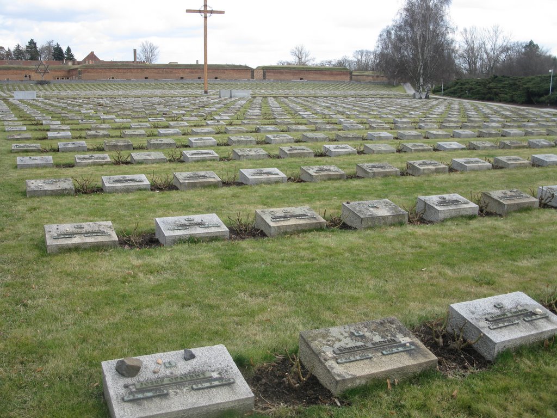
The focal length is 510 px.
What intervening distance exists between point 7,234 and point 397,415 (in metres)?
4.80

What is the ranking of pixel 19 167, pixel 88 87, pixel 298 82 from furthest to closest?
1. pixel 298 82
2. pixel 88 87
3. pixel 19 167

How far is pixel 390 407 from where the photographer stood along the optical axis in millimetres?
2859

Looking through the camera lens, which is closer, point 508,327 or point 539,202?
point 508,327

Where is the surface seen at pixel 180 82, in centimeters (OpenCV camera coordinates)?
(-871, -1129, 4550)

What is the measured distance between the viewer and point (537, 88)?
1174 inches

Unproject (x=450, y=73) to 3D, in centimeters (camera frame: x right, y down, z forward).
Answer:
(1459, -1146, 4322)

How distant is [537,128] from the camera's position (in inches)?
672

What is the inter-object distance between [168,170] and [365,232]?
4675 millimetres

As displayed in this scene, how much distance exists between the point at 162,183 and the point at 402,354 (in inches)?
230

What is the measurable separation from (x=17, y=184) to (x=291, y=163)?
501 cm

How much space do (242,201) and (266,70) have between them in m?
47.7

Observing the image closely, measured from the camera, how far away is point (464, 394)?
9.82 ft

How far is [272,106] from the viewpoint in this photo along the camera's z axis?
23406mm

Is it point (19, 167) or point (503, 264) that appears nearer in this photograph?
point (503, 264)

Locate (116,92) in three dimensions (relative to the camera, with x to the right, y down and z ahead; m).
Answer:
(-10.44, -7.50, 32.91)

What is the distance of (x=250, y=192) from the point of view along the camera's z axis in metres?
7.97

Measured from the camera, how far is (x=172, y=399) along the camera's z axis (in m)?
2.65

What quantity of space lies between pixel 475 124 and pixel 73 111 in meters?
14.7

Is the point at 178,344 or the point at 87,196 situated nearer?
the point at 178,344

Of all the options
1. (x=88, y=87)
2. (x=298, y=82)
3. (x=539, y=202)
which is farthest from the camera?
(x=298, y=82)

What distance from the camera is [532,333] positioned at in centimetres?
346

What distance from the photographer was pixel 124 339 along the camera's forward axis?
3.58 metres
